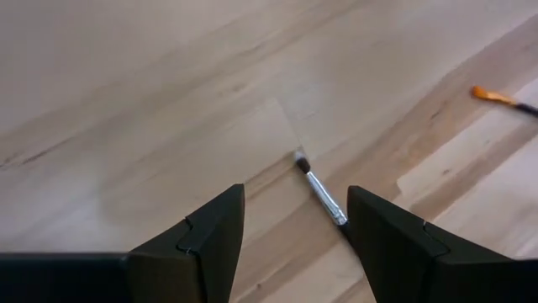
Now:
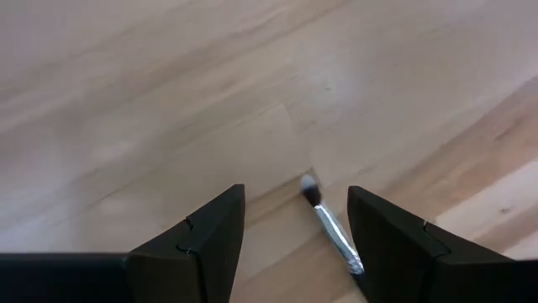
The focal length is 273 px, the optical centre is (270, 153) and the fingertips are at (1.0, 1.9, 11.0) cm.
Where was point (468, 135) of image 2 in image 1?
[411, 115]
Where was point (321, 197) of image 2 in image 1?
[310, 167]
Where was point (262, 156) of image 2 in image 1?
[265, 138]
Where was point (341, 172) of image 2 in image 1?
[324, 148]
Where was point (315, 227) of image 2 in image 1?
[308, 190]
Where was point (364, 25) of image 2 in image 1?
[331, 42]
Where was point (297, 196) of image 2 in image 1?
[292, 168]
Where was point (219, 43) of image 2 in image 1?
[229, 60]
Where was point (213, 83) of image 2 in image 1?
[224, 89]
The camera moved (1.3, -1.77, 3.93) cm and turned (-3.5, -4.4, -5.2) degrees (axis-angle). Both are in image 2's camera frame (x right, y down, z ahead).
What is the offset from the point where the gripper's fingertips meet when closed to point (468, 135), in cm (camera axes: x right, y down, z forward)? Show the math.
Same point in image 1: (411, 115)
Lens distortion: small
Without the rotation = (411, 115) rotated by (3.5, 4.4, 5.2) degrees = (444, 110)
Shift in y = 110 - 135 = -25 px
Pixels from centre = 110 - 153 = -43 px
Depth = (focal length × move down - pixels from centre × move ahead) / shift = (273 × (-1.77) - (-43) × 3.93) / (-25) = (-483.21 - (-168.99)) / (-25) = -314.22 / (-25) = 12.6 cm
Right of the camera ≈ 9.3 cm
Down from the camera ≈ -0.9 cm
From the fingertips = (right, down, depth) - fingertips = (9.3, -0.9, 12.6) - (1.0, 1.9, 11.0) = (8.3, -2.8, 1.6) cm
Would closing now pinch that exact spot? no
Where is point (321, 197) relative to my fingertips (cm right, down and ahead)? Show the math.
Same point in image 1: (310, 167)
Lens distortion: small
Without the rotation = (310, 167) rotated by (3.5, 4.4, 5.2) degrees = (331, 155)
Shift in y = 155 - 197 = -42 px
Pixels from centre = 155 - 153 = 2 px
Depth = (focal length × move down - pixels from centre × move ahead) / shift = (273 × (-1.77) - 2 × 3.93) / (-42) = (-483.21 - 7.86) / (-42) = -491.07 / (-42) = 11.7 cm
Right of the camera = (x - centre x) × depth / focal length = (321 - 270) × 11.7 / 273 = 2.2 cm
Down from the camera = (y - centre y) × depth / focal length = (197 - 153) × 11.7 / 273 = 1.9 cm
From the fingertips = (right, down, depth) - fingertips = (2.2, 1.9, 11.7) - (1.0, 1.9, 11.0) = (1.2, 0.0, 0.7) cm
Would closing now pinch that exact spot? maybe
